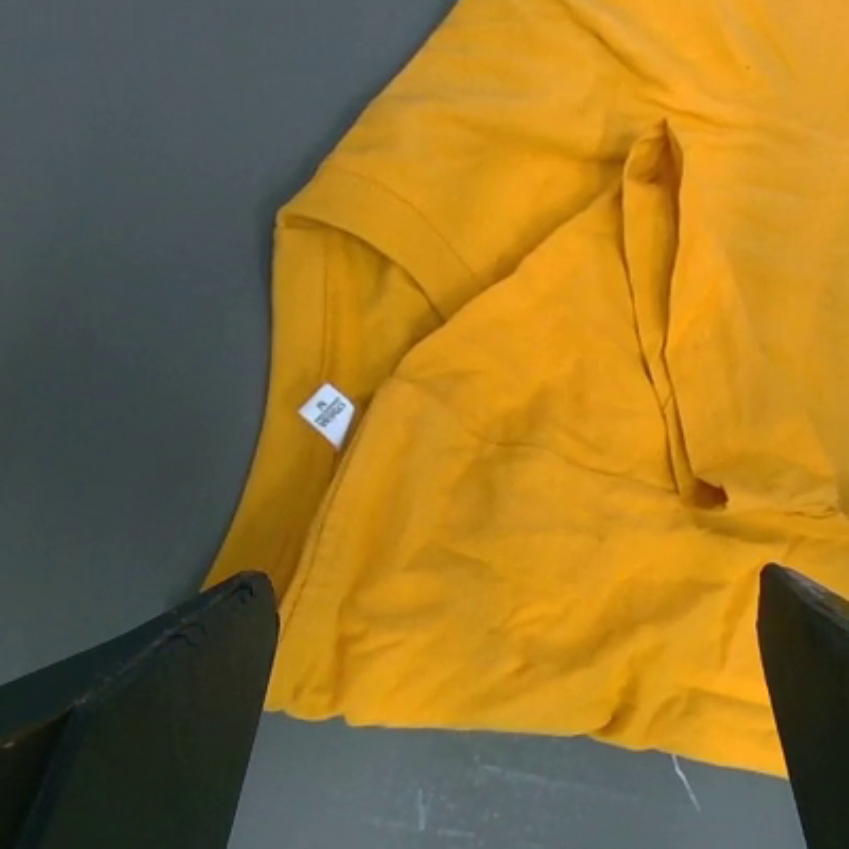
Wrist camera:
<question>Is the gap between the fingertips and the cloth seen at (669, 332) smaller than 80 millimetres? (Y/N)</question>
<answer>N</answer>
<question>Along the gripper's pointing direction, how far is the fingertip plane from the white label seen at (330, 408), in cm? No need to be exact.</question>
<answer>roughly 10 centimetres</answer>
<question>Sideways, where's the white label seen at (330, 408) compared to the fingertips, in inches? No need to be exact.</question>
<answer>left: 2 inches</answer>
